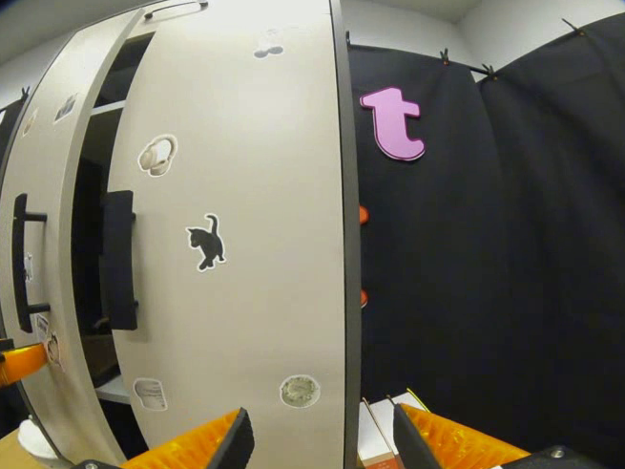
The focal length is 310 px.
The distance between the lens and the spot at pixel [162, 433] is 0.252 m.
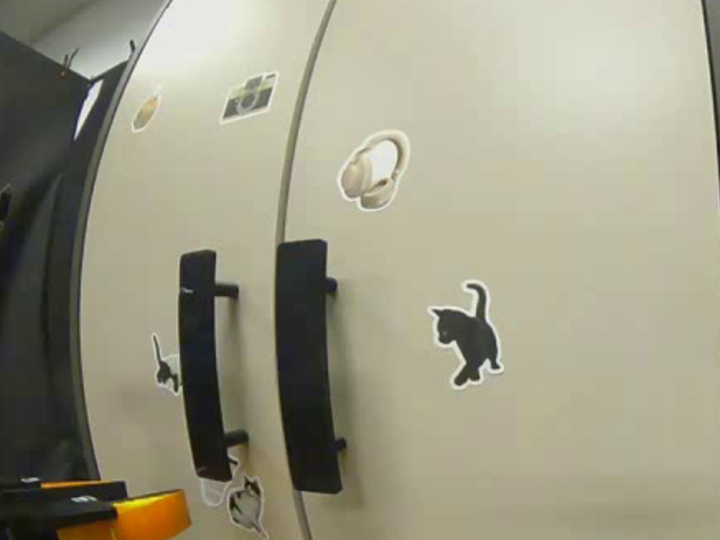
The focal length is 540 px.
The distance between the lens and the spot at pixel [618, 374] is 0.229 m.
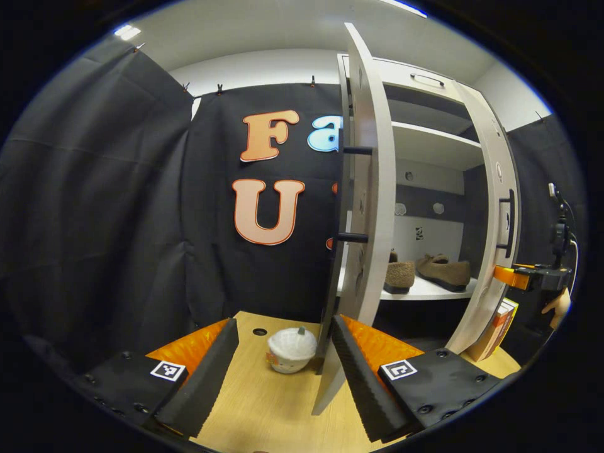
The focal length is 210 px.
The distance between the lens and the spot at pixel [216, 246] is 0.890 m.
